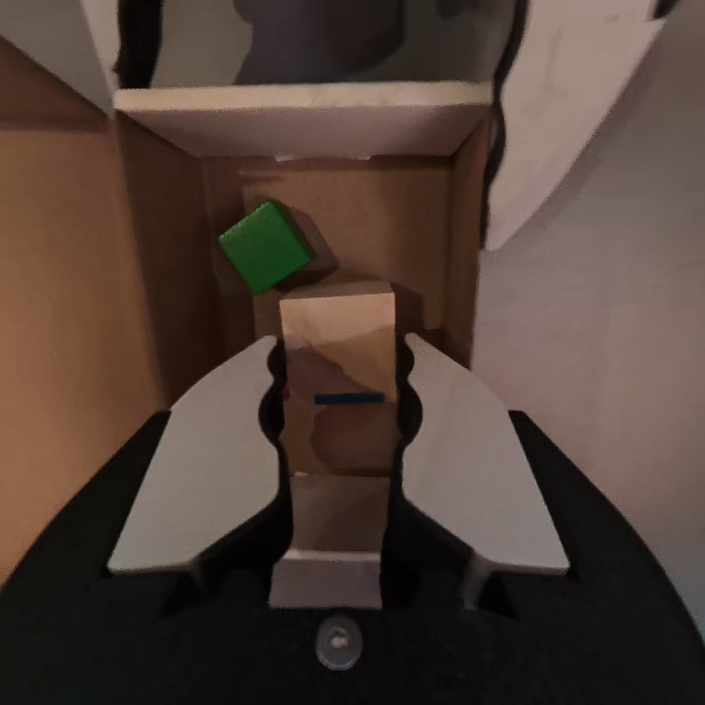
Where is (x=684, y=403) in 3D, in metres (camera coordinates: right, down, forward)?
(0.151, 0.024, 0.181)

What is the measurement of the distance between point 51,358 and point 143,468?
0.219 feet

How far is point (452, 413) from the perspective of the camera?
9.2 centimetres

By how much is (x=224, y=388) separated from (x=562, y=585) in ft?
0.262

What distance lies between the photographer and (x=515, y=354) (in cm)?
17.8

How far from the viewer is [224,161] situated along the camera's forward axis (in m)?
0.158

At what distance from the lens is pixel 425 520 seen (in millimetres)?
67

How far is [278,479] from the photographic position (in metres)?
0.074

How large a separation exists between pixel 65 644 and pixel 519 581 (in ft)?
0.210

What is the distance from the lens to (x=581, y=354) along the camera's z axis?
0.580 ft

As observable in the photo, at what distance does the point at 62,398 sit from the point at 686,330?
24.1 cm

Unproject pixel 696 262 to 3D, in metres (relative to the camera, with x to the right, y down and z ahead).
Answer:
(0.140, -0.036, 0.165)

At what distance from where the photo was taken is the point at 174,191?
0.450 ft

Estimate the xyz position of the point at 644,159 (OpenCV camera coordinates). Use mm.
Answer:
(111, -73, 156)

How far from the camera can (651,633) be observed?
0.052 m

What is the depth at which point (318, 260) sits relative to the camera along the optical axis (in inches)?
6.62
